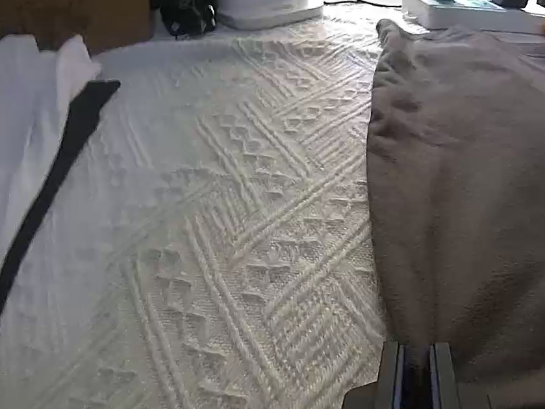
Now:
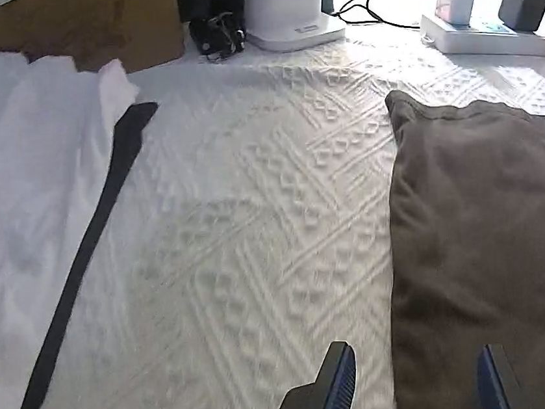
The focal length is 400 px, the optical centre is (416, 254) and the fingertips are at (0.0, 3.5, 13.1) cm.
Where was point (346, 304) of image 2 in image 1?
[315, 282]
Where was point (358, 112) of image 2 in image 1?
[334, 81]
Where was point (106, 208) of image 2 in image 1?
[52, 189]
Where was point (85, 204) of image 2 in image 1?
[29, 184]
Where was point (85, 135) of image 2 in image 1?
[37, 113]
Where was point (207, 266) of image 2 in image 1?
[152, 243]
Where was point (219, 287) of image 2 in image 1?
[164, 266]
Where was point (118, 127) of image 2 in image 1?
[74, 104]
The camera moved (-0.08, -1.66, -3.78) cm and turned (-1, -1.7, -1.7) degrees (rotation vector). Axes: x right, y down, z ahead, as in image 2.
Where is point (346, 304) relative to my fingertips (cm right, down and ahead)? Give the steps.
Same point in image 1: (315, 282)
Lens distortion: small
With the camera's turn undone = (315, 282) rotated by (1, 1.7, 1.7) degrees = (327, 272)
Shift in y = 272 - 304 = -32 px
Pixels from centre = 272 - 254 = 18 px
Depth = (focal length * move down - pixels from centre * move ahead) / shift = (400 * (-1.66) - 18 * (-3.78)) / (-32) = (-664 - (-68.04)) / (-32) = -595.96 / (-32) = 18.6 cm
Right of the camera = (x - centre x) * depth / focal length = (346 - 416) * 18.6 / 400 = -3.3 cm
Down from the camera = (y - centre y) * depth / focal length = (304 - 254) * 18.6 / 400 = 2.3 cm
From the fingertips = (right, down, depth) - fingertips = (-3.3, 2.3, 18.6) - (0.0, 3.5, 13.1) = (-3.3, -1.2, 5.5) cm
If I closed now, would that point be between the fingertips? no
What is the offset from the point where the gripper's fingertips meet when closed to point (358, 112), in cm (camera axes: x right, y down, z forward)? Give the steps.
Same point in image 1: (334, 81)
Lens distortion: too large to triangulate
Depth by eye ≈ 28.6 cm
Right of the camera ≈ -4.4 cm
Down from the camera ≈ -10.6 cm
From the fingertips = (right, down, depth) - fingertips = (-4.4, -10.6, 28.6) - (0.0, 3.5, 13.1) = (-4.4, -14.1, 15.5) cm
If I closed now, would that point be between the fingertips? no
